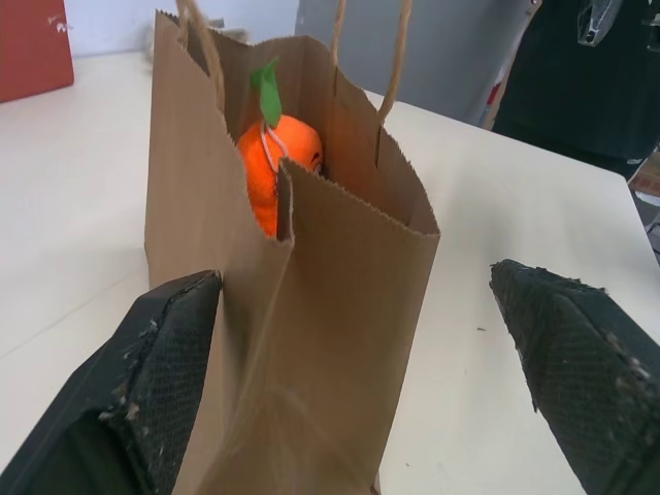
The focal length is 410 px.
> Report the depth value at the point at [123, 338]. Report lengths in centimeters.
Roughly 6.5 centimeters.
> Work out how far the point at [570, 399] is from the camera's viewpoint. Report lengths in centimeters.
That's 7.3 centimeters.
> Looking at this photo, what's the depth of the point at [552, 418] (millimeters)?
Around 79 millimeters.
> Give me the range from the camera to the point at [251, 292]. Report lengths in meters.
Close to 0.090 meters.
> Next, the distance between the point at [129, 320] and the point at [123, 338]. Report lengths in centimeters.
Somewhere around 0.5 centimeters.
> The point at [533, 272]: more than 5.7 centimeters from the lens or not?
Yes
